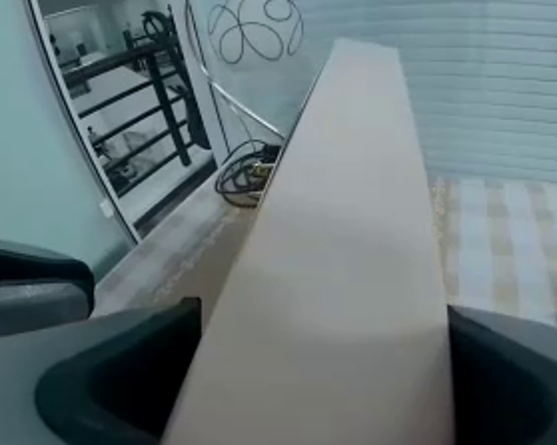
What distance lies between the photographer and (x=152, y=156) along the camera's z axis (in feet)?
6.785

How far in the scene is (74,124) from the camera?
1.192 m

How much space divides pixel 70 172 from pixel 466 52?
1.534 metres

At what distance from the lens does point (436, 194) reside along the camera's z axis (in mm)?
452

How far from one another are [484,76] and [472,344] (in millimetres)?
480

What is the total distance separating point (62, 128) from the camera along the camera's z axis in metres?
1.156

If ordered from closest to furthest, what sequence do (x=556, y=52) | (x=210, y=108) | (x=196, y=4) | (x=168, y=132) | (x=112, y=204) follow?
(x=556, y=52) → (x=196, y=4) → (x=210, y=108) → (x=112, y=204) → (x=168, y=132)

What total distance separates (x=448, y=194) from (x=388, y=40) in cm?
27.3

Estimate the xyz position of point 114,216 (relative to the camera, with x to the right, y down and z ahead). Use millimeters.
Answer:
(-853, -7, 1499)

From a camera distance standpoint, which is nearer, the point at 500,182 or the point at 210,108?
the point at 500,182

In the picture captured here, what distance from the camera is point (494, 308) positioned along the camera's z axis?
294 mm

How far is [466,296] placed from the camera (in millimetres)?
316

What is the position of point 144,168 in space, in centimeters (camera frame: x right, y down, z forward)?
(-95.5, -35.5, 203.9)

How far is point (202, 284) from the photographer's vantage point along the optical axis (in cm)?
41.5

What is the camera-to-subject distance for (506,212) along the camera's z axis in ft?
1.267

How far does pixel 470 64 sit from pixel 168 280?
562 mm

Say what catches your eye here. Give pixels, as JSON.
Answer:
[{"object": "box", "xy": [332, 244]}]

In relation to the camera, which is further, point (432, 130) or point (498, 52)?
point (432, 130)
